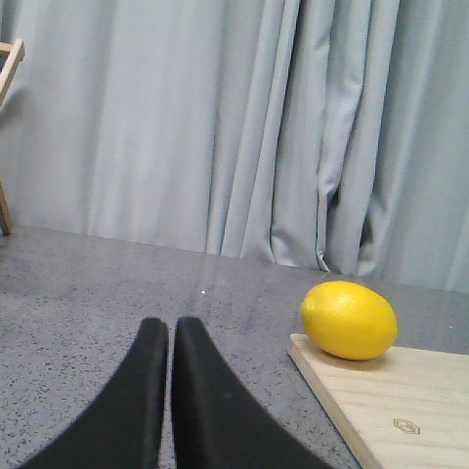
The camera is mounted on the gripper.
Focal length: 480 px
The span of the lemon from edge to edge is 0.076 m.
The depth of the wooden cutting board is 0.352 m.
